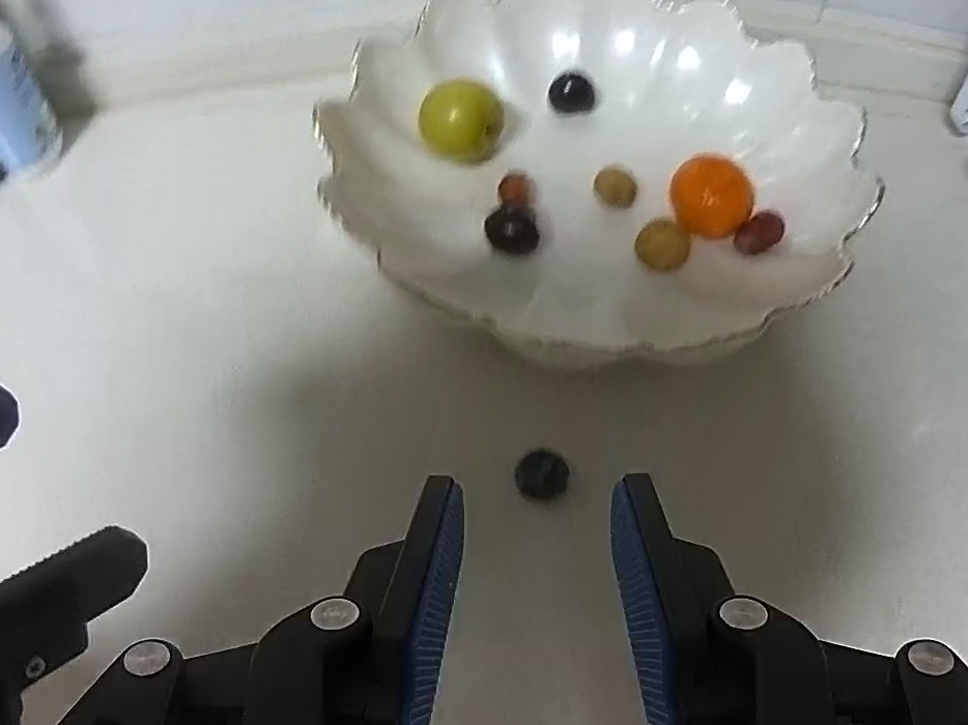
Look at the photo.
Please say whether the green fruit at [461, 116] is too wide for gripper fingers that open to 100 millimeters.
Nope
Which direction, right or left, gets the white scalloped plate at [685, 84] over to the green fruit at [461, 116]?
Left
